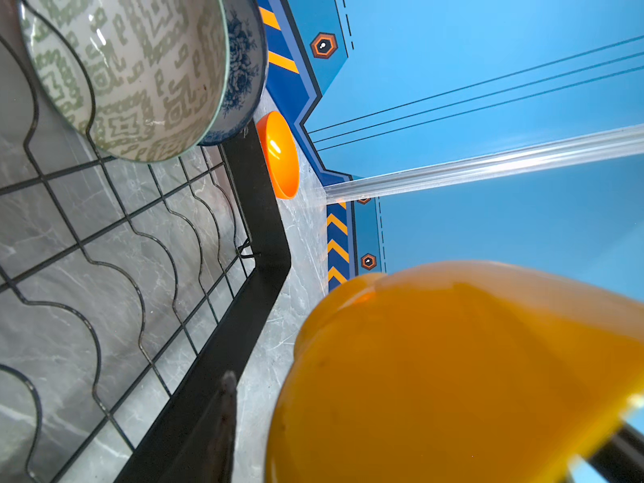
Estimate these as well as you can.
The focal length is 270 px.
1. If the robot picked up the dish rack near (48, 260) and set it down at the white-and-blue floral bowl near (247, 76), would the object move farther from the camera or closer to the camera?
Farther
2. State which side of the image the white-and-blue floral bowl near (247, 76) should be moved toward to align with the gripper.
Right
3. Relative to the photo, should the dish rack near (48, 260) be pushed down or up so it arrives at the white-and-blue floral bowl near (247, 76)?
Up
4. is the dish rack near (48, 260) left or right of the white-and-blue floral bowl near (247, 76) in this picture?
Left
